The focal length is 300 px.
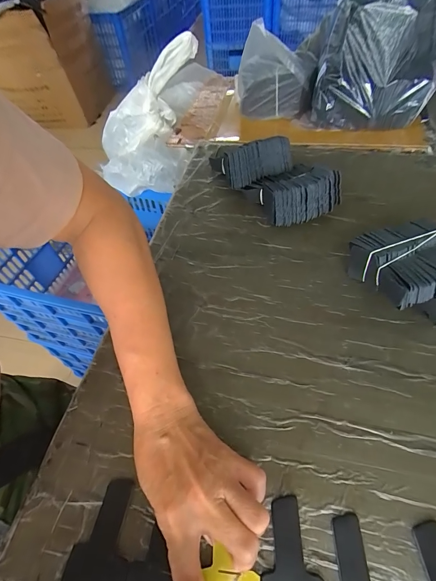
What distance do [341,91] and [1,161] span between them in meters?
0.541

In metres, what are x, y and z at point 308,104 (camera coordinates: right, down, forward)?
(0.178, -0.361, 0.599)

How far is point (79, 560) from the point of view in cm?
22.5

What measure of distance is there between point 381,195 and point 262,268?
22.8cm

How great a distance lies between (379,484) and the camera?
24.3 cm

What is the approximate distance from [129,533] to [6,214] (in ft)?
0.861

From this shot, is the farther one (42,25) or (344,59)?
(42,25)

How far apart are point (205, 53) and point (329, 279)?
2.373m

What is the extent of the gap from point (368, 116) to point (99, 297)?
1.839 ft

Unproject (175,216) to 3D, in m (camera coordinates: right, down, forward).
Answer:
(-0.062, -0.109, 0.453)

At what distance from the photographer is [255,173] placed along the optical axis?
0.452 metres

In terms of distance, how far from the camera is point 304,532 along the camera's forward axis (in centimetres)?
22.9

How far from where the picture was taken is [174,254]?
410 mm

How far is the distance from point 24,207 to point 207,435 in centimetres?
22.5

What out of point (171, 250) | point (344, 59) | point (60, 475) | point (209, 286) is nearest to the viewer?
point (60, 475)

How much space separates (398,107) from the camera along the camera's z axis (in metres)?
0.525

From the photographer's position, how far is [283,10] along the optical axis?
5.715 ft

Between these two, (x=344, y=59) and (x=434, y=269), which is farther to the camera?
(x=344, y=59)

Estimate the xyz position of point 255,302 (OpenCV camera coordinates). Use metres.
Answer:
(0.045, 0.016, 0.359)

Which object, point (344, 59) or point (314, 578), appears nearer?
point (314, 578)

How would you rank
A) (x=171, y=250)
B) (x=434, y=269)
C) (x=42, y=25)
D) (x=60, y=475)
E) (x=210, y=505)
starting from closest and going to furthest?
(x=210, y=505), (x=60, y=475), (x=434, y=269), (x=171, y=250), (x=42, y=25)

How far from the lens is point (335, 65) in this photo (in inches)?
20.31

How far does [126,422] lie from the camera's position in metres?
0.284
